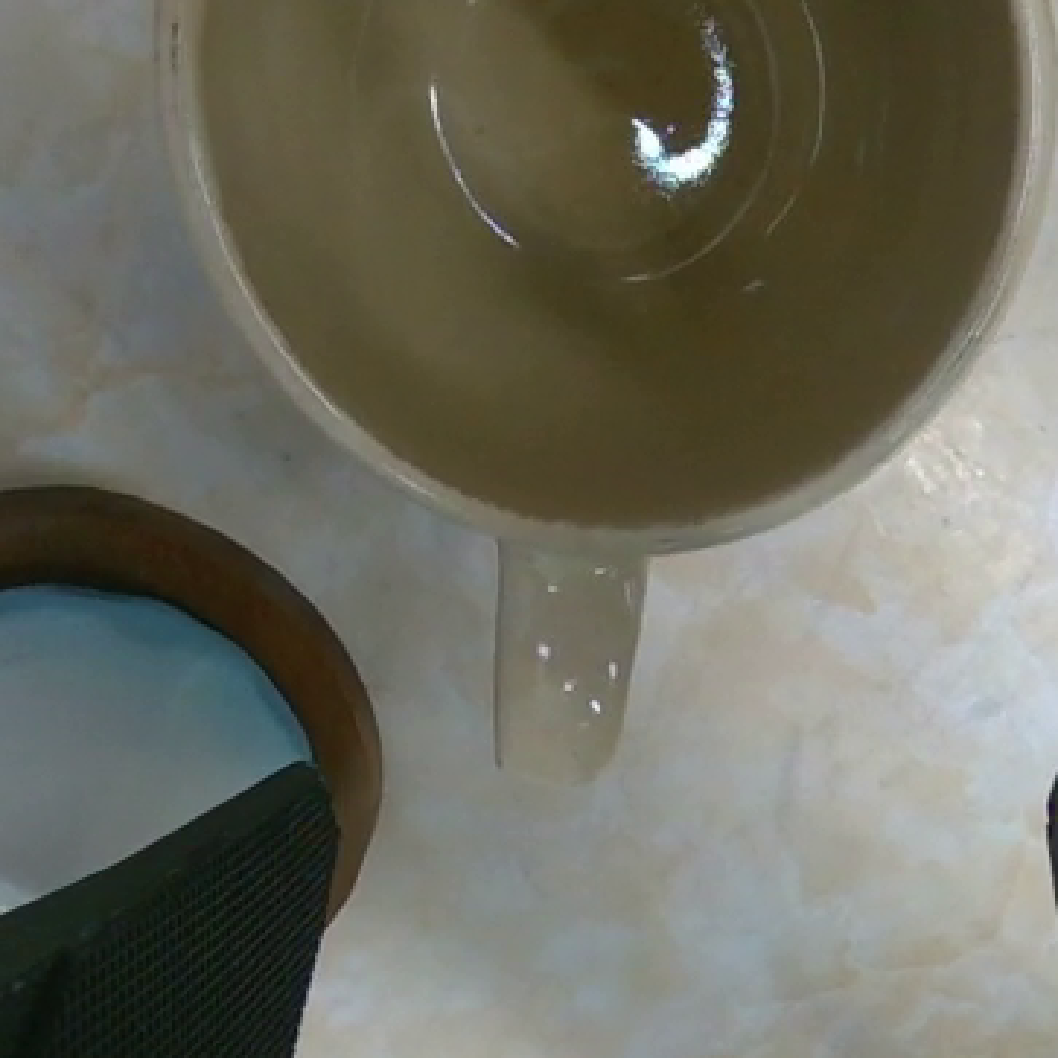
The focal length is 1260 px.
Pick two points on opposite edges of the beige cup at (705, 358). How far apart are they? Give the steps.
Real span ≈ 7.2 cm
Endpoints: (260, 358), (972, 358)
Span in the image = 972 − 260 = 712 px
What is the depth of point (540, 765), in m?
0.253
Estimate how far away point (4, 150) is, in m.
0.202
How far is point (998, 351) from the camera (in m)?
0.225
